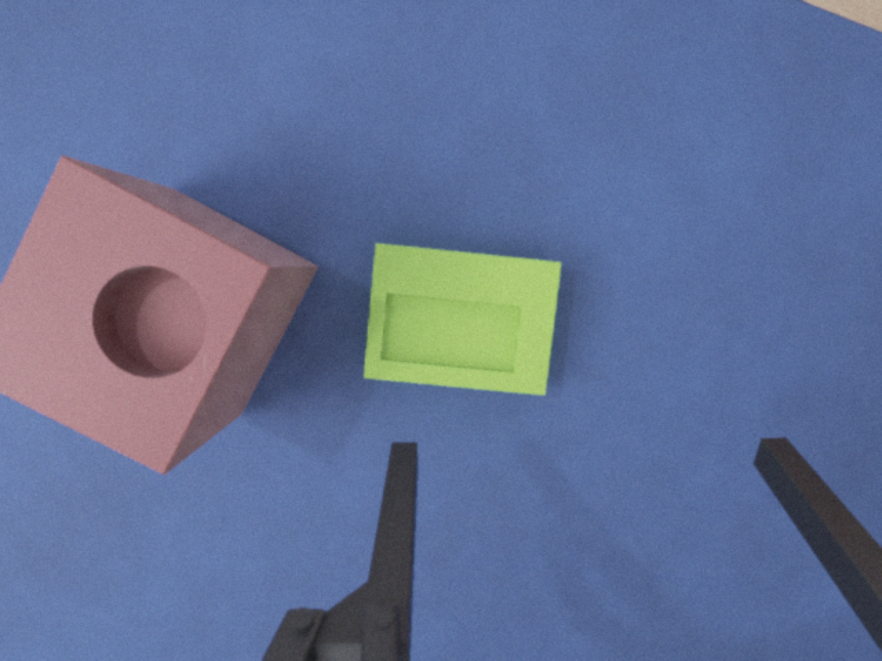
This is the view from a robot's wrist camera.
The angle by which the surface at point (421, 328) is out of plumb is 90 deg.
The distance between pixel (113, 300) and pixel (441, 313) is 4.3 inches.
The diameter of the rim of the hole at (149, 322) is 1.3 inches.
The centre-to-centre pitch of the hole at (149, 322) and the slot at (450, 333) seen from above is 3.5 inches.
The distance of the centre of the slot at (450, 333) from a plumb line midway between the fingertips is 1.7 inches.
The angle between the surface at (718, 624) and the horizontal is 0 deg.
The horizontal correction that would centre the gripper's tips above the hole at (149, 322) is 5.0 inches.
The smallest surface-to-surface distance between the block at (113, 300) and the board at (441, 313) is 0.9 inches.
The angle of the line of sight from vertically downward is 6 deg.
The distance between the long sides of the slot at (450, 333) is 1.0 inches.
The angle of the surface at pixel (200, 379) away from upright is 90 deg.
